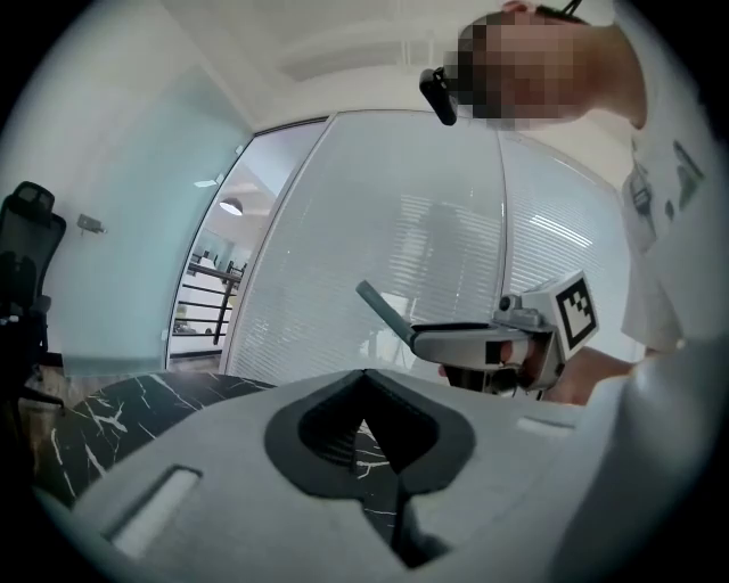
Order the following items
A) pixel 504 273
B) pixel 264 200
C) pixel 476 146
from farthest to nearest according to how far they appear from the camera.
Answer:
pixel 264 200 → pixel 476 146 → pixel 504 273

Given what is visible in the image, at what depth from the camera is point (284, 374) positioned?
66.6 cm

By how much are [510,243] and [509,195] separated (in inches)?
10.38

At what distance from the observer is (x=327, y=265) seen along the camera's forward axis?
0.714m

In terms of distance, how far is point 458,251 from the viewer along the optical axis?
616 millimetres

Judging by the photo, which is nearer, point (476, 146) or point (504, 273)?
point (504, 273)

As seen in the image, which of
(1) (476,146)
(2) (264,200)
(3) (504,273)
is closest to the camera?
(3) (504,273)

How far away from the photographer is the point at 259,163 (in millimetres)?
1447

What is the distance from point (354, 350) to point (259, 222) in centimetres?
346.4

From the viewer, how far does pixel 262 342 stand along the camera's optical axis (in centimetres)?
71.2

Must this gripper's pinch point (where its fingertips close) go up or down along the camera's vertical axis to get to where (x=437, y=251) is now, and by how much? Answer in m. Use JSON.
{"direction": "up", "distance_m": 0.204}

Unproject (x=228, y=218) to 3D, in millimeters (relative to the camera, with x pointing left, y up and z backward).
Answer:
(2691, 1419, -2733)

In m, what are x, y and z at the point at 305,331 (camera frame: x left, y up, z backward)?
(0.243, -0.176, -0.681)

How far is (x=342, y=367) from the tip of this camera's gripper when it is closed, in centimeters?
58.1

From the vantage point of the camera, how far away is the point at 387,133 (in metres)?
0.797

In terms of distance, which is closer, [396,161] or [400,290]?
[400,290]

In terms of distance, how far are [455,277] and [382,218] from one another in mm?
386

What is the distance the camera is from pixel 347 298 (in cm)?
67.1

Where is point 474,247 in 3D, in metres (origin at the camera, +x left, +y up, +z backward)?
(-0.437, 0.167, -0.605)

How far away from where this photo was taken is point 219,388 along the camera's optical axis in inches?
16.27

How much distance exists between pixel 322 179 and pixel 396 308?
0.766 m

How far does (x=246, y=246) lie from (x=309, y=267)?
3.144 m

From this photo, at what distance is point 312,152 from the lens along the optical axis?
87.8 cm

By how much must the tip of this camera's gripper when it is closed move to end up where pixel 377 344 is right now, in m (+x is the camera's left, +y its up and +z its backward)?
(-0.041, -0.150, -0.507)

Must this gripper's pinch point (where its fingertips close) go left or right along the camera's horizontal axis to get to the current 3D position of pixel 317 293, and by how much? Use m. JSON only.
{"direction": "left", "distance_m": 0.205}

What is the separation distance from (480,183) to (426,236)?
0.408 m

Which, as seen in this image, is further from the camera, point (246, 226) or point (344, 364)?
point (246, 226)
